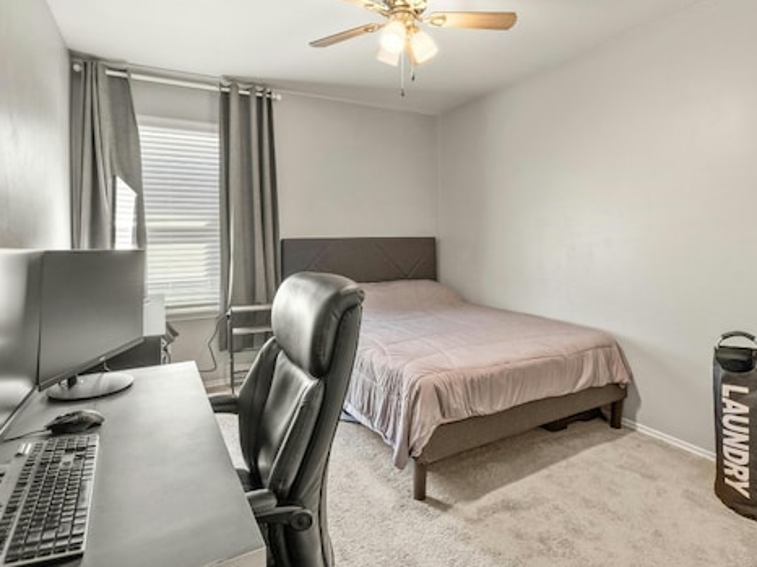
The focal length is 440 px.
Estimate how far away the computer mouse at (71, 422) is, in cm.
121.4
